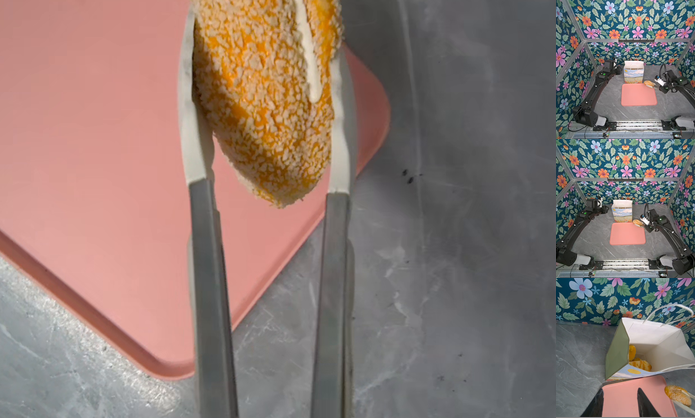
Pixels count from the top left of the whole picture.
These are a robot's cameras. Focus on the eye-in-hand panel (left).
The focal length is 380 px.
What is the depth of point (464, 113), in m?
0.314
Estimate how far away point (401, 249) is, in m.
0.315
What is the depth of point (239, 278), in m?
0.298
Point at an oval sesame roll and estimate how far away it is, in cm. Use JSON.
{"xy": [262, 63], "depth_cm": 11.8}
